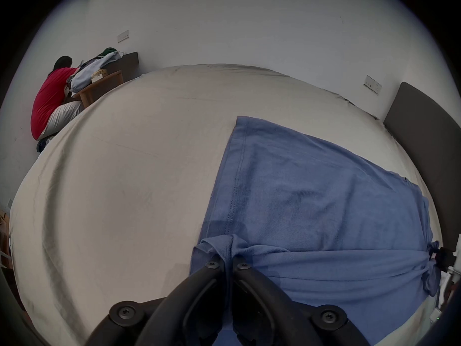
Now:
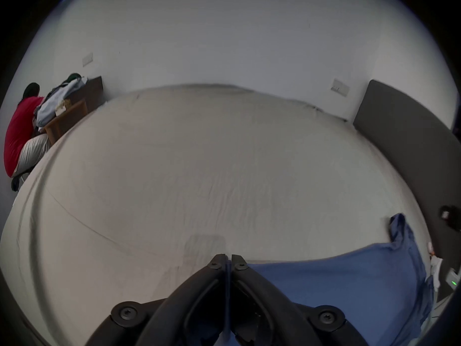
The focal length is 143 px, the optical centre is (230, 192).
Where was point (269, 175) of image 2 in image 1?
[304, 132]
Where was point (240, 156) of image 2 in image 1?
[278, 116]
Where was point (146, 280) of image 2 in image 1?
[183, 189]
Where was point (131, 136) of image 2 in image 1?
[175, 94]
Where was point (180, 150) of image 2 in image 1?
[224, 104]
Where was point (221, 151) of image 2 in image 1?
[262, 110]
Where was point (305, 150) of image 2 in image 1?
[335, 126]
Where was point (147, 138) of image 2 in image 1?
[191, 96]
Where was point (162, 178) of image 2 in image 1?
[208, 119]
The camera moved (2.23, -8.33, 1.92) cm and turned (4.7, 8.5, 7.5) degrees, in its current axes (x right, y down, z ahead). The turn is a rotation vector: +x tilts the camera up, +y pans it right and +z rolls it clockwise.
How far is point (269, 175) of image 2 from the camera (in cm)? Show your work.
Match in image 1: (304, 132)
Lens distortion: too large to triangulate
Depth ≈ 25.7 cm
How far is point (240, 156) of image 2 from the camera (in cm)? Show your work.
Match in image 1: (278, 116)
Lens distortion: too large to triangulate
Depth ≈ 28.2 cm
